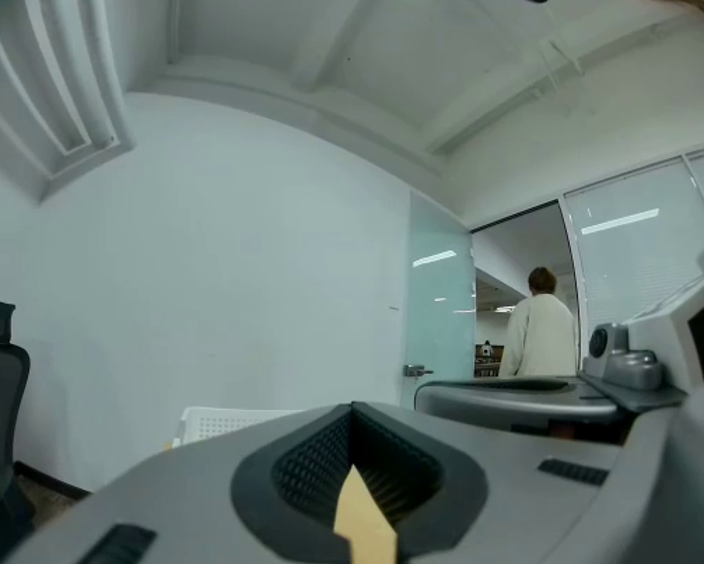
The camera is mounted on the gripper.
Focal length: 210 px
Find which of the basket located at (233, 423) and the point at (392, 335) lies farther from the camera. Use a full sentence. Ranking the basket located at (233, 423) and the point at (392, 335) by depth, the farther comes out as the point at (392, 335).
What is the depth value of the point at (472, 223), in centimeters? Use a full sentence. The point at (472, 223) lies at roughly 197.2 cm from the camera.
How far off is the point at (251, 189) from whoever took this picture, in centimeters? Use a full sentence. The estimated depth of the point at (251, 189) from the camera is 105.9 cm.
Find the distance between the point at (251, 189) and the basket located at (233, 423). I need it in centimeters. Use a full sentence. Taking depth into account, the point at (251, 189) and the basket located at (233, 423) are 110.2 cm apart.
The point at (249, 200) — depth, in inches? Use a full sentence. The point at (249, 200) sits 41.3 in from the camera.
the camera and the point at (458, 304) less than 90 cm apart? No
